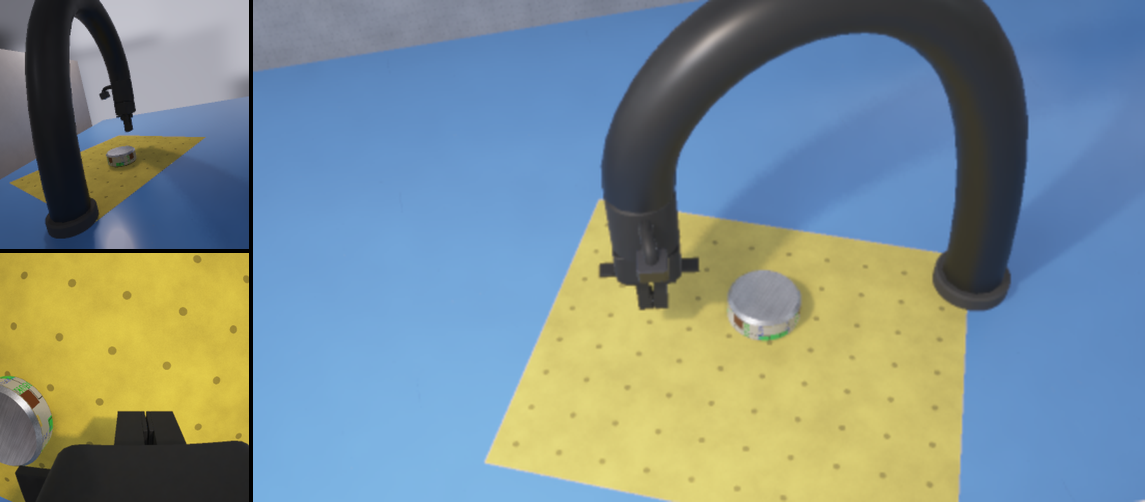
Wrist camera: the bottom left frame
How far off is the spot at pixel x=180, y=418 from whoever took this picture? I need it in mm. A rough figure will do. 195
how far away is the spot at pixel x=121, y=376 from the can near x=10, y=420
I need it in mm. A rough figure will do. 103
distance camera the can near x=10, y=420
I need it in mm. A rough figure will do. 168
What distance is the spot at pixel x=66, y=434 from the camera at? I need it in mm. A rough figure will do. 207
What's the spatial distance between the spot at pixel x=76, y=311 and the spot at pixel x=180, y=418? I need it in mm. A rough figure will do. 132
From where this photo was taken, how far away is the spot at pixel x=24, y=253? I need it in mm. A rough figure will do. 164
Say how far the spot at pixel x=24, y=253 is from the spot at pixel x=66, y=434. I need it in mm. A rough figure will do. 176
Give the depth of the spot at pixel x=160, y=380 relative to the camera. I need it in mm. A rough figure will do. 187
